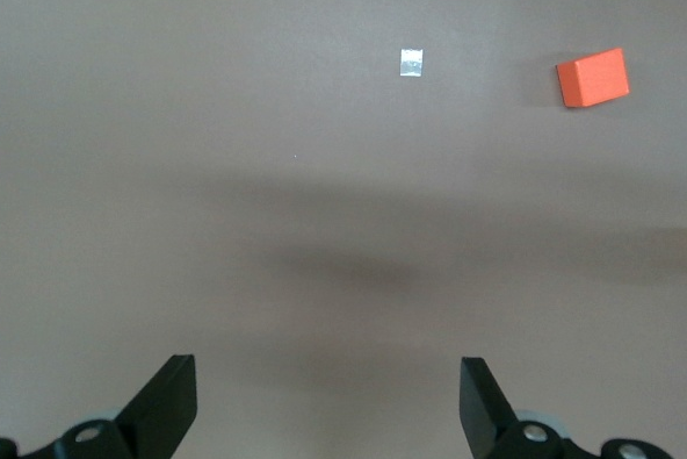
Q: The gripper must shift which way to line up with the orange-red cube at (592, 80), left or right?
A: The orange-red cube at (592, 80)? right.
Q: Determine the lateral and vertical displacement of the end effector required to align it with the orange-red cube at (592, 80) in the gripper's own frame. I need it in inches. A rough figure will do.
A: Move the gripper 10 inches right and 6 inches up.
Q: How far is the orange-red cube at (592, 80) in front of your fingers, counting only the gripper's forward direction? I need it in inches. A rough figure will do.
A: Still 13 inches.
